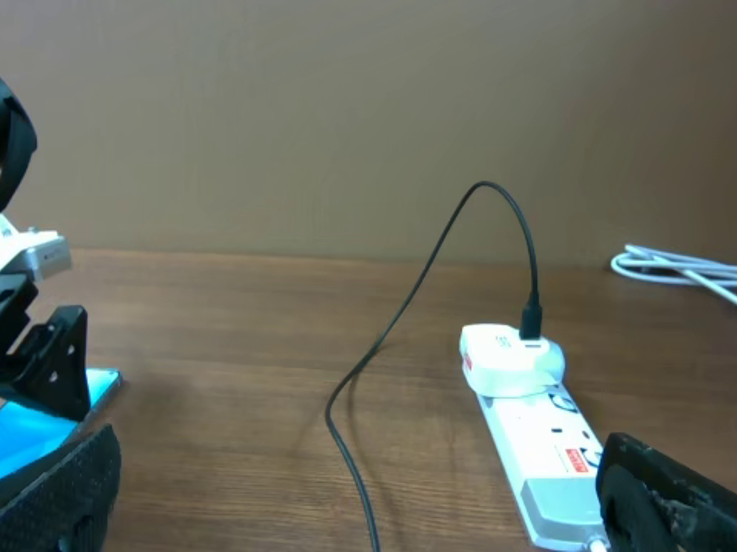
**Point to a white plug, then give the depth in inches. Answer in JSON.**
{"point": [513, 356], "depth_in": 14}

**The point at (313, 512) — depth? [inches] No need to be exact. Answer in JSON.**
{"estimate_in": 12}

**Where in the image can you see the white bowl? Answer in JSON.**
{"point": null}

